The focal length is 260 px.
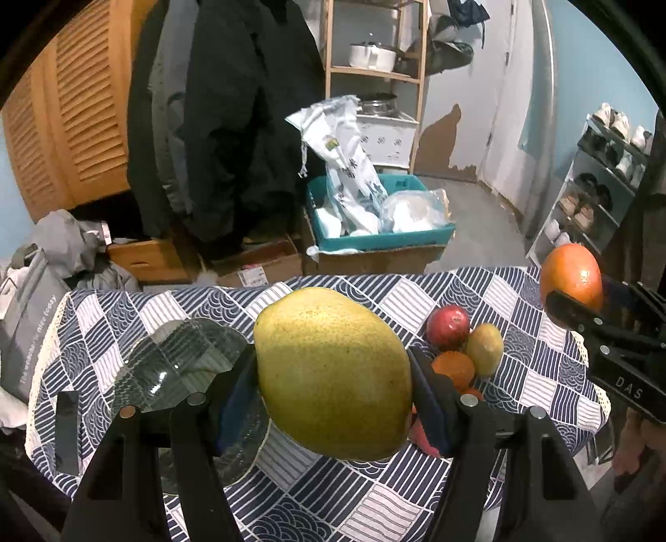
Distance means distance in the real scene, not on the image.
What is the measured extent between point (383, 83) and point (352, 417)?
112.3cm

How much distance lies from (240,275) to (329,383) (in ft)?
2.308

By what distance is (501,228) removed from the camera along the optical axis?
130.7 centimetres

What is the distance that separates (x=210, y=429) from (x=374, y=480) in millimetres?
259

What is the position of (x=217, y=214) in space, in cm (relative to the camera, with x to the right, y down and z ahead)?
(-26.7, -15.5, 54.4)

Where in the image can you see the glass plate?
(183, 359)

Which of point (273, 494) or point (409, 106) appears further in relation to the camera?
point (409, 106)

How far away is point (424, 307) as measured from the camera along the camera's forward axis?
408 mm

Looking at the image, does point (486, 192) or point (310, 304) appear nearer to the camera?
point (310, 304)

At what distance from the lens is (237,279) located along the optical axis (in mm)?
728

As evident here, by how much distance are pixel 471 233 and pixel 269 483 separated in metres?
1.416

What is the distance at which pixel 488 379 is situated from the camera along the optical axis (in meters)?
0.328

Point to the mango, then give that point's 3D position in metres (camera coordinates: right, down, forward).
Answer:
(333, 371), at (0.001, 0.031, 0.084)

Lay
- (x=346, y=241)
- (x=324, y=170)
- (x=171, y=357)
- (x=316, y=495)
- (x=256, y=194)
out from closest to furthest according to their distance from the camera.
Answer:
(x=316, y=495)
(x=171, y=357)
(x=346, y=241)
(x=256, y=194)
(x=324, y=170)

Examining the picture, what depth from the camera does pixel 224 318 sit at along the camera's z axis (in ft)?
1.193

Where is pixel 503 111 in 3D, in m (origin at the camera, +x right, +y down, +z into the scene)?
(1.216, -1.199, 1.191)

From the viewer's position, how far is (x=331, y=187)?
568mm

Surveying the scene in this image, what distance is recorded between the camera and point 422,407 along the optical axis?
3.16 inches

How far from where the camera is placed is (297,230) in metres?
0.799
